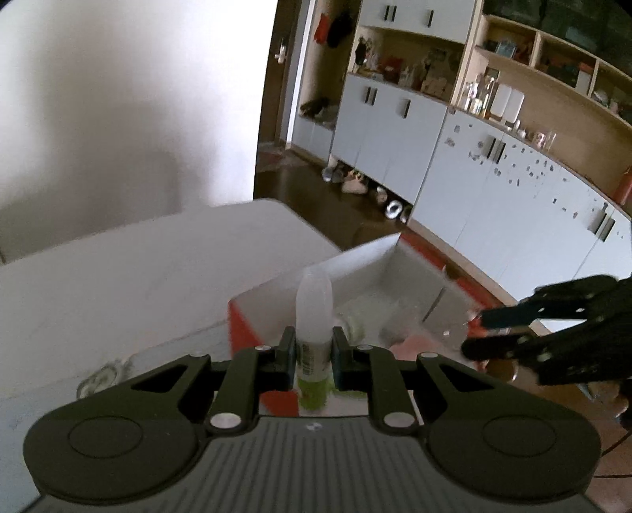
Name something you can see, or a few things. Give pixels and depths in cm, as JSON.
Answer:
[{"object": "bottle", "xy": [313, 315], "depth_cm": 11.6}]

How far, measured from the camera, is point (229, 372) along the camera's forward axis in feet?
0.268

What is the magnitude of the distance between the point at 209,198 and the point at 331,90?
6.889 feet

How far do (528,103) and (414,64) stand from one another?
1018 mm

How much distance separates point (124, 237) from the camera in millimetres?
457

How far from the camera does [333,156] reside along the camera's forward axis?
2.635 meters

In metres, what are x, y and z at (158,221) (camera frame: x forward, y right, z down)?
(0.507, -0.295, -0.075)

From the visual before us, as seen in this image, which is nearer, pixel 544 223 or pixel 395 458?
pixel 395 458

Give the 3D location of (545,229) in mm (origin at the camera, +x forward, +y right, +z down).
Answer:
(1341, 1384, -183)

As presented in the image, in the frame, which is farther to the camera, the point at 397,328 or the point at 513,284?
the point at 513,284

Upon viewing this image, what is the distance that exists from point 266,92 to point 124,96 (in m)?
2.170

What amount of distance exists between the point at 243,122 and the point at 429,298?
1.102 m

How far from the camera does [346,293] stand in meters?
0.421

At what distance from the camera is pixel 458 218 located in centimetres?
183.7

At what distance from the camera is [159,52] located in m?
0.732

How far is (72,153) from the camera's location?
0.730m

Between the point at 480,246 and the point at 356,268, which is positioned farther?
the point at 480,246

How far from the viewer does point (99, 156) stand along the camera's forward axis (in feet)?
2.845
